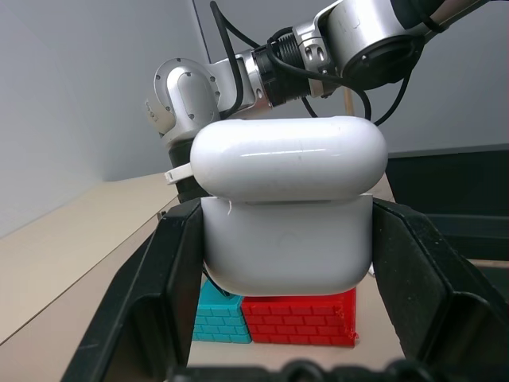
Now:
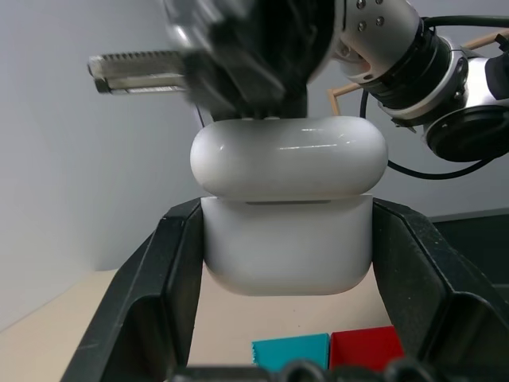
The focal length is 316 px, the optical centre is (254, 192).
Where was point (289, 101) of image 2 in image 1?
moved
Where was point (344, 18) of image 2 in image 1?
out of view
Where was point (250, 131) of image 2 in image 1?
moved
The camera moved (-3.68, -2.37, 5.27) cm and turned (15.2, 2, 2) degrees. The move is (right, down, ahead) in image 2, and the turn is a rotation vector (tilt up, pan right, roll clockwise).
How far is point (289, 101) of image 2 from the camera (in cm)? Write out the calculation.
In image 1: it moved, so can't triangulate
Estimated depth: about 7.5 cm
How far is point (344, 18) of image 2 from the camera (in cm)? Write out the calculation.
In image 1: out of view, so can't triangulate
Estimated depth: about 18.4 cm
